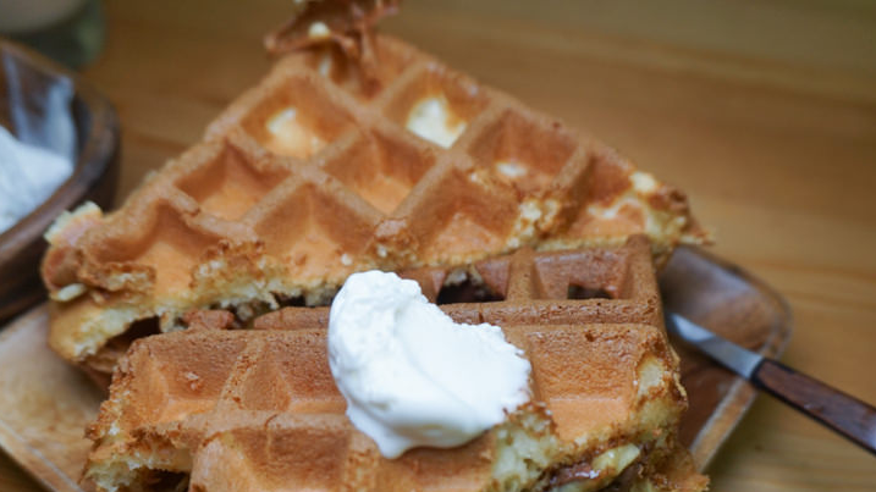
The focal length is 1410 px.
**Question:** How wide is the whipped cream dollop seen at x=418, y=366 from the gripper's point of view? (in cm) Tell me briefly.
**Answer:** 4.1 cm

**Question:** Can you estimate how long the golden brown waffle crust seen at x=341, y=198 is? (in cm) Answer in a sentence.
**Answer:** I'd guess 16.1 cm.

**Question:** Along the viewing direction, how far away is the stacked waffle seen at x=287, y=405? (in cm) Answer in a sentence.
**Answer:** The camera is 31.8 cm from the stacked waffle seen at x=287, y=405.

**Question:** Determine whether the whipped cream dollop seen at x=418, y=366 or the golden brown waffle crust seen at x=341, y=198 is closer to the camera. Answer in a sentence.
**Answer:** The whipped cream dollop is closer.

**Question:** If you stretched a string from the golden brown waffle crust seen at x=341, y=198 straight to the whipped cream dollop seen at x=418, y=366, how long would it be? (in cm) Tell me briefly.
**Answer:** roughly 7.9 cm

